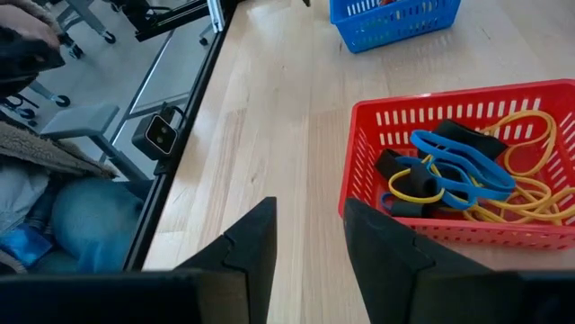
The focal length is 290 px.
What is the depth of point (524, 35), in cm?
30.6
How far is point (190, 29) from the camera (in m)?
3.006
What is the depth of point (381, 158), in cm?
25.6
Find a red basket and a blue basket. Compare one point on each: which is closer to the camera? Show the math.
Red basket: at (386, 118), depth ~ 25.9 cm
Blue basket: at (374, 25), depth ~ 35.3 cm
Depths: 25.9 < 35.3
Closer: red basket
